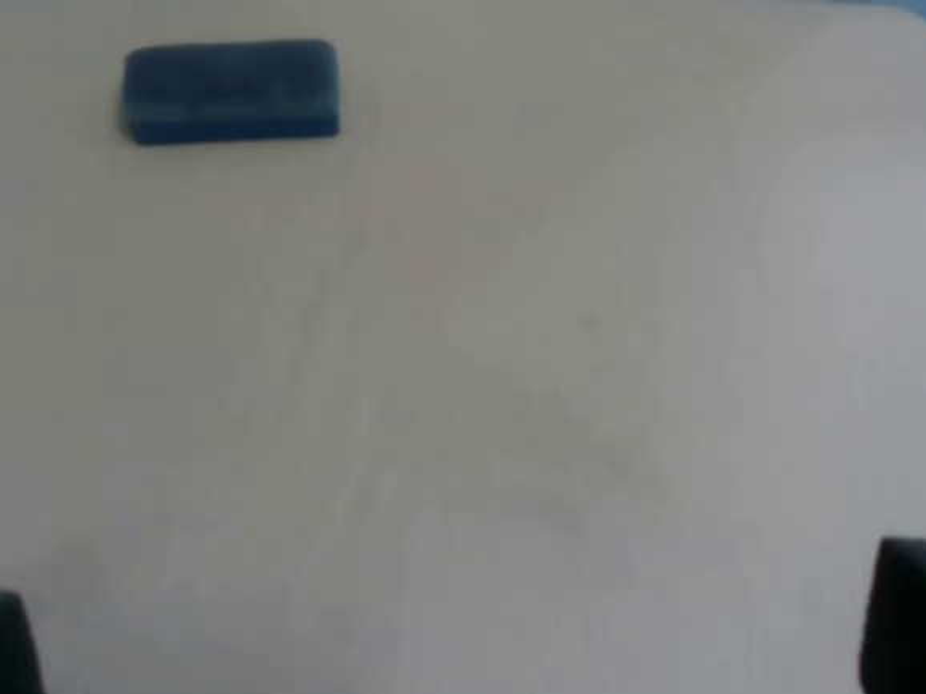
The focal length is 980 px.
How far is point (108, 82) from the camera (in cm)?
53.9
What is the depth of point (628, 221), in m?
0.506
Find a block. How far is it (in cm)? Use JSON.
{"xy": [234, 90], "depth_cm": 51.2}
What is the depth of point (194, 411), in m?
0.425
